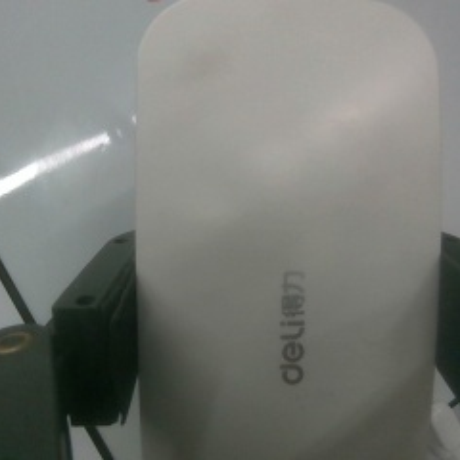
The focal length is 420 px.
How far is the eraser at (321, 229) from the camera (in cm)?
8.8
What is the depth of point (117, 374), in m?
0.074
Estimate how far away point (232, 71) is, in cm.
8.3
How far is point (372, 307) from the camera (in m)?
0.085
